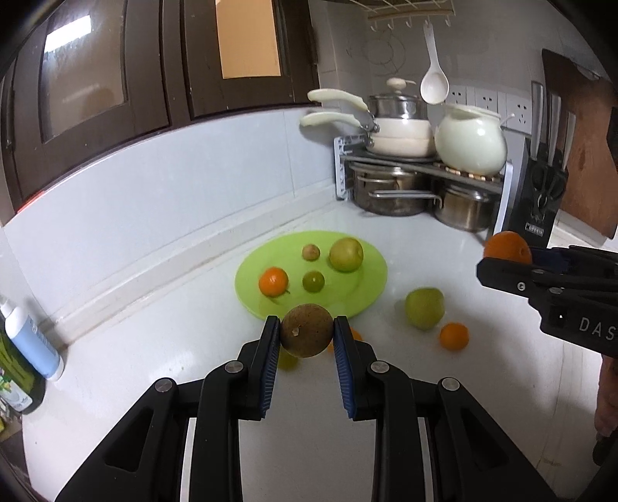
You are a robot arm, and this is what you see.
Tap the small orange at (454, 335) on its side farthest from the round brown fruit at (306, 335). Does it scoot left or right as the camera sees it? left
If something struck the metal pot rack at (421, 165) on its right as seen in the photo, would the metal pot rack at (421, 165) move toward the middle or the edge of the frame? the middle
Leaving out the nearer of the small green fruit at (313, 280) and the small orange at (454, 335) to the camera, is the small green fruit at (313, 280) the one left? yes
